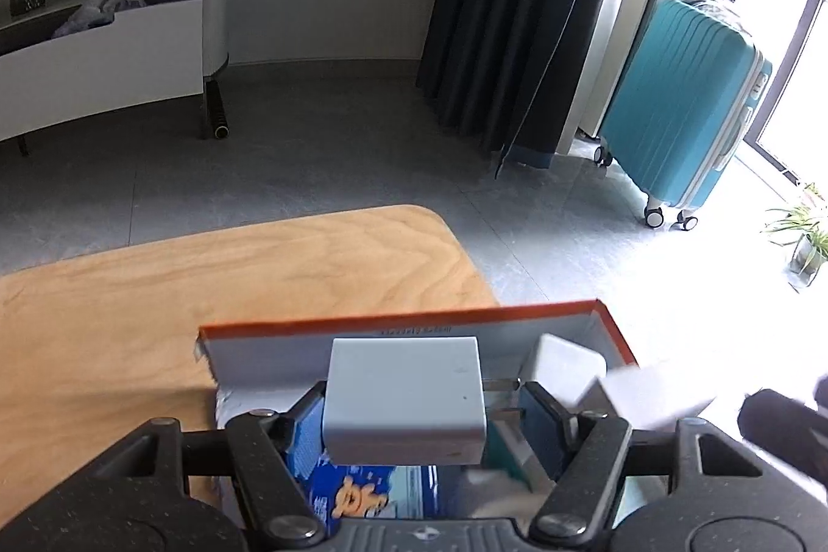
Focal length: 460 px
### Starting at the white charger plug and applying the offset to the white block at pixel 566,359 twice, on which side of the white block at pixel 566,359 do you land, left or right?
right

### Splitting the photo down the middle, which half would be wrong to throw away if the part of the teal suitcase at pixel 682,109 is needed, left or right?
right

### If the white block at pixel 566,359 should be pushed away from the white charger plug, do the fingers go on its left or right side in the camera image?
left

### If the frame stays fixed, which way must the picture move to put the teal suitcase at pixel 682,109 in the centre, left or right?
left

